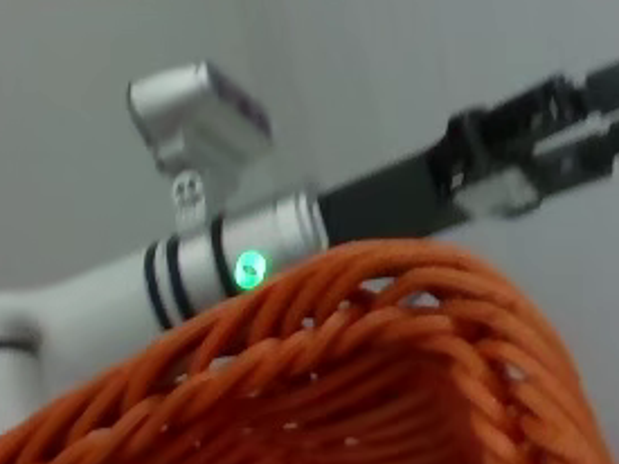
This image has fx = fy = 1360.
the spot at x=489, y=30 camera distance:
1.0m
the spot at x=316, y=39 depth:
1.3m
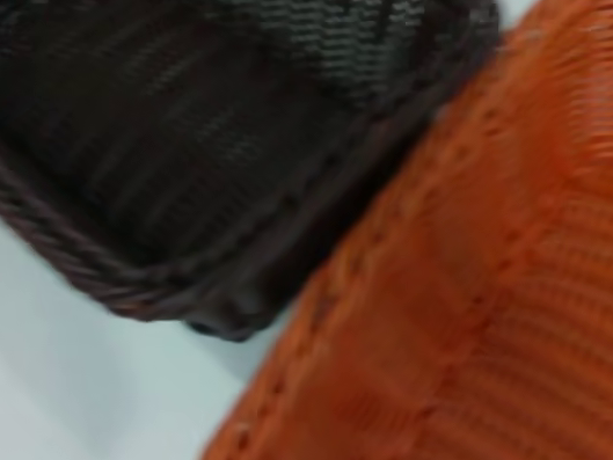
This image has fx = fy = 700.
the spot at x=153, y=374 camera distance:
0.3m
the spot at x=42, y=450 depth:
0.3m
